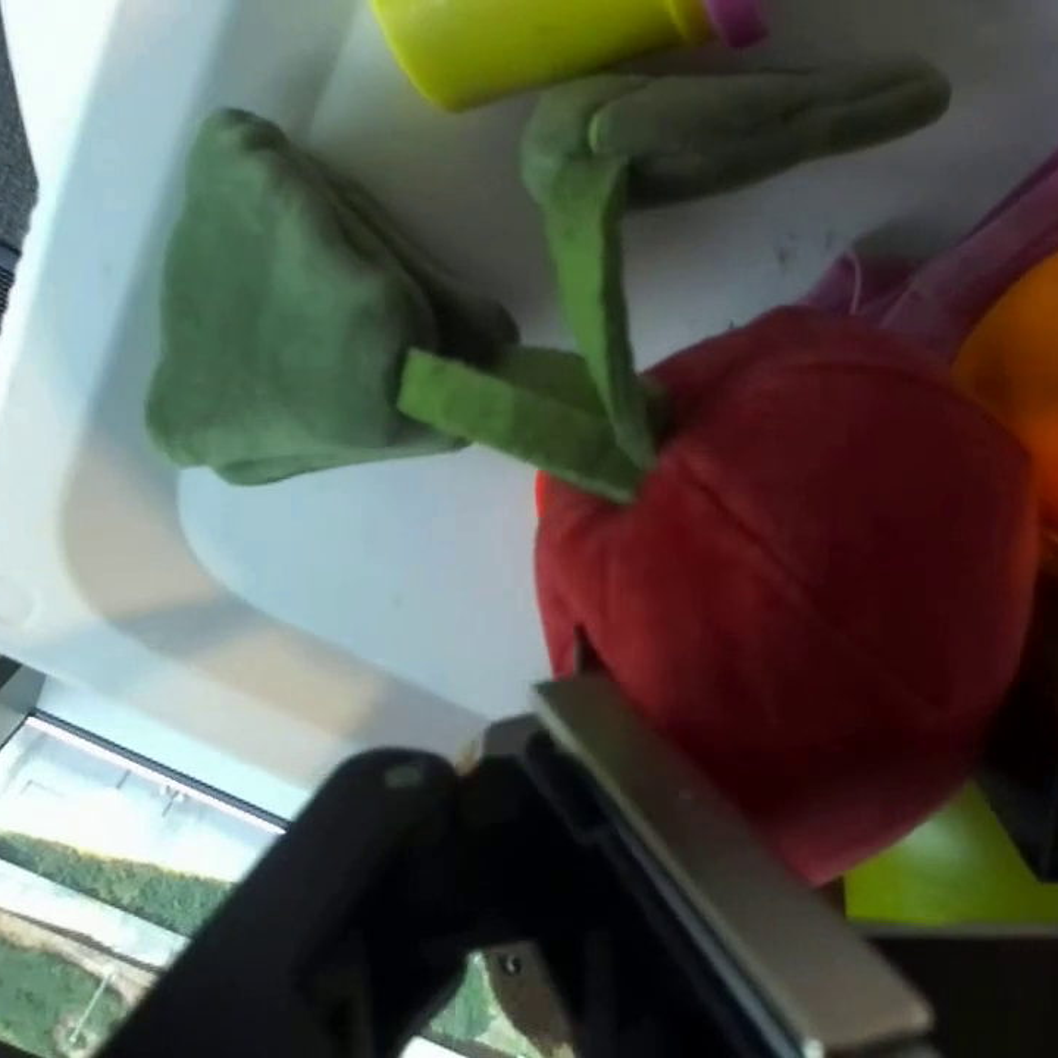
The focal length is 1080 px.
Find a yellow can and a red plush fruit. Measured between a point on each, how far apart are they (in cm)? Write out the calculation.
Yellow can: at (482, 49), depth ≈ 16.4 cm
Red plush fruit: at (795, 597), depth ≈ 12.3 cm
Difference across the image ≈ 9.1 cm
Depth difference = 16.4 − 12.3 = 4.1 cm
Total distance = √(difference across the image² + depth difference²) = √(9.1² + 4.1²) = 10.0 cm
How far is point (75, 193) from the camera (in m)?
0.206
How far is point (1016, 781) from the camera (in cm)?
14.3
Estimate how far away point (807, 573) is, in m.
0.124
